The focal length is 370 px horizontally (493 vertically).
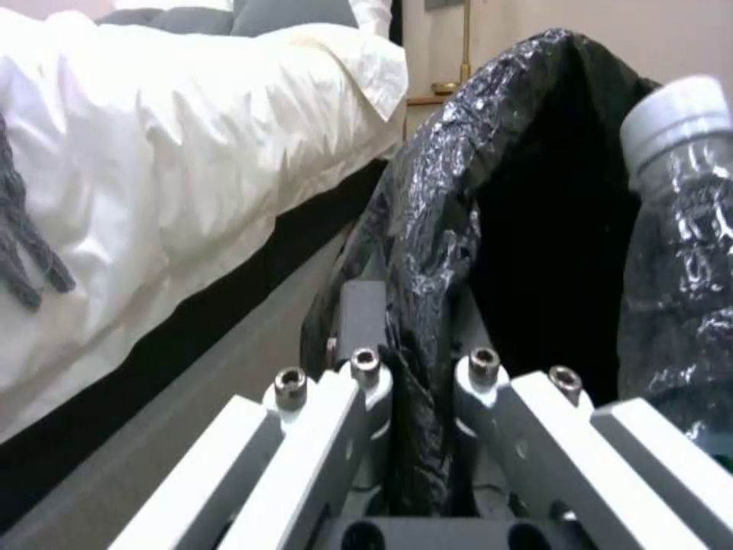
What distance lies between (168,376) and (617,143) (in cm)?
54.8

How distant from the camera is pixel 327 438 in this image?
0.234 feet

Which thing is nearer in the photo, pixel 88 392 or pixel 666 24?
pixel 88 392

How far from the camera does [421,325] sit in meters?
0.10

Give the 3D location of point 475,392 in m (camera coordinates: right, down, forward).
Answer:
(0.026, 0.021, 0.087)

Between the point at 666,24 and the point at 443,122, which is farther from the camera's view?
the point at 666,24

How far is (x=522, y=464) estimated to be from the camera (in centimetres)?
7.7

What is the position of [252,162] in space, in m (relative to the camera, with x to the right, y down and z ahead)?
(-0.172, -0.128, 0.568)

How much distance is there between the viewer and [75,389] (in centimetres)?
38.0

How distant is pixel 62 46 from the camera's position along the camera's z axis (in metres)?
0.38

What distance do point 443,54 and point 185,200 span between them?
1.24 meters

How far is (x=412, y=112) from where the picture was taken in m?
1.23

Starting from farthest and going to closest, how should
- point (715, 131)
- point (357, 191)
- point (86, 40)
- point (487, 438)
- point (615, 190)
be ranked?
point (357, 191)
point (86, 40)
point (615, 190)
point (715, 131)
point (487, 438)

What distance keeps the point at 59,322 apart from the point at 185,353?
19.8 centimetres

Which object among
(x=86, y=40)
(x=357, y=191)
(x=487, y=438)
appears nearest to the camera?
(x=487, y=438)

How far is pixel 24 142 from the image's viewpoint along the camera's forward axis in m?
0.34

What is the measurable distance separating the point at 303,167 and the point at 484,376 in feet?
2.20

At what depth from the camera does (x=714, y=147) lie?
123 mm

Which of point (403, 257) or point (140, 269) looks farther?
point (140, 269)

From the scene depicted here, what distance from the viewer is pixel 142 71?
0.44 meters

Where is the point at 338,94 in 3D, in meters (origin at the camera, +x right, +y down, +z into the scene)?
(-0.063, -0.322, 0.889)

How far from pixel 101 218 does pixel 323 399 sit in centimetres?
41.6

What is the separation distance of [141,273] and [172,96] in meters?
0.17
